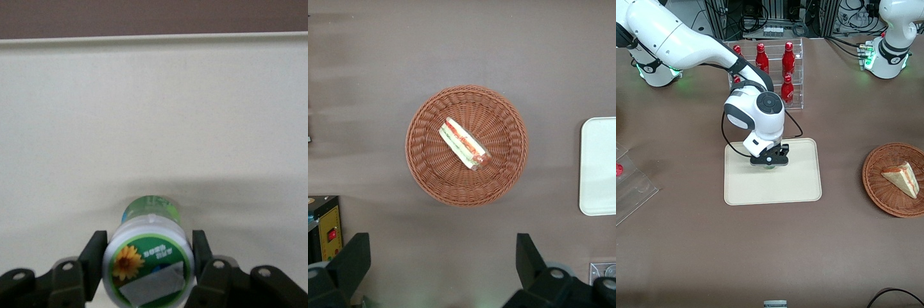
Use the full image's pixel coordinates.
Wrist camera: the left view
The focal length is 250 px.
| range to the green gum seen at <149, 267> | 13.9 cm |
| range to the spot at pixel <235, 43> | 22.4 cm |
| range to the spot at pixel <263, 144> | 22.9 cm |
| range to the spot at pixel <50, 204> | 23.4 cm |
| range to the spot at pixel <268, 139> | 22.8 cm |
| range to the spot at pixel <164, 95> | 22.8 cm |
